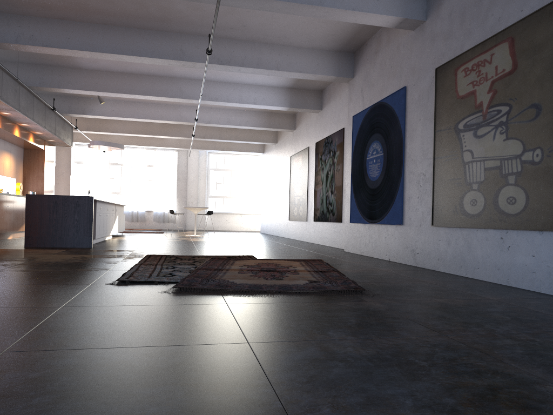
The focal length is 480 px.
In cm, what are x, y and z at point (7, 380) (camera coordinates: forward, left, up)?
(178, 107, -60)

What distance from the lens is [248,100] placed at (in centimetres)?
1194

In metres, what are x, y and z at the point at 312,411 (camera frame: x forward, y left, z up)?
(1.56, -0.05, -0.63)

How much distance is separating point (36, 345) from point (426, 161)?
548 cm

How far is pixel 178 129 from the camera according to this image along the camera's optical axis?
56.3ft

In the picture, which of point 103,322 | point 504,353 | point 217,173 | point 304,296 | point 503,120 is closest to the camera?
point 504,353

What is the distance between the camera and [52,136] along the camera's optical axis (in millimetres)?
13014

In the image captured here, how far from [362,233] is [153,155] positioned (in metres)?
16.1

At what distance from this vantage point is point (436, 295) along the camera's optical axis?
415 cm

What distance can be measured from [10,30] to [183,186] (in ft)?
48.2

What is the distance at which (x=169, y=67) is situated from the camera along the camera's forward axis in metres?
10.8

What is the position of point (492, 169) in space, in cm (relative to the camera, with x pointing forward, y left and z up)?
(519, -213, 53)

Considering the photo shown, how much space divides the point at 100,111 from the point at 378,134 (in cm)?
918

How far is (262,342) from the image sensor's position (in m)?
2.42

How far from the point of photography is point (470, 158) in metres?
5.59

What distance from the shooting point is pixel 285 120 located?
15.1 m

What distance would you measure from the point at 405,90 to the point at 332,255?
308 centimetres

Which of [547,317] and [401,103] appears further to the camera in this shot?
[401,103]

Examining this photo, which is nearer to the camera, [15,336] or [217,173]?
[15,336]

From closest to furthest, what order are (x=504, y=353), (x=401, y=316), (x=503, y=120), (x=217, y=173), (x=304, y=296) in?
(x=504, y=353) < (x=401, y=316) < (x=304, y=296) < (x=503, y=120) < (x=217, y=173)

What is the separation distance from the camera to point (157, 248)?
29.8 feet

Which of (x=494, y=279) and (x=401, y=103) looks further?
(x=401, y=103)

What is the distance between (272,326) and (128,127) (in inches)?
613
